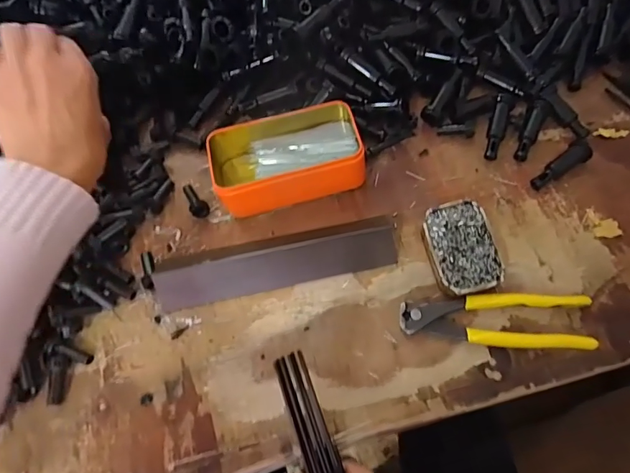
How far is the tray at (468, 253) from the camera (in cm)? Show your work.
Edges: (448, 202), (476, 292)
Physical size parallel to the image plane ≈ 8.9 cm
Size in the image = √((476 − 448)² + (292 − 202)²) = 94 px
Focal length ≈ 440 px
Depth = focal length × physical size ÷ size in the image = 440 × 8.9 ÷ 94 = 41.7 cm
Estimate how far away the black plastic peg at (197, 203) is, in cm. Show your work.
Edges: (182, 187), (208, 215)
Physical size parallel to the image plane ≈ 3.9 cm
Size in the image = √((208 − 182)² + (215 − 187)²) = 38 px
Depth = focal length × physical size ÷ size in the image = 440 × 3.9 ÷ 38 = 45.2 cm
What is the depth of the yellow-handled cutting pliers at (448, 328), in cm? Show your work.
Edges: (405, 333), (592, 337)
Physical size parallel to the image plane ≈ 16.5 cm
Size in the image = √((592 − 405)² + (337 − 333)²) = 187 px
Depth = focal length × physical size ÷ size in the image = 440 × 16.5 ÷ 187 = 38.8 cm
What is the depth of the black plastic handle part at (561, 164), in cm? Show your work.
Edges: (530, 182), (589, 146)
Physical size parallel to the image plane ≈ 7.1 cm
Size in the image = √((589 − 530)² + (182 − 146)²) = 69 px
Depth = focal length × physical size ÷ size in the image = 440 × 7.1 ÷ 69 = 45.3 cm
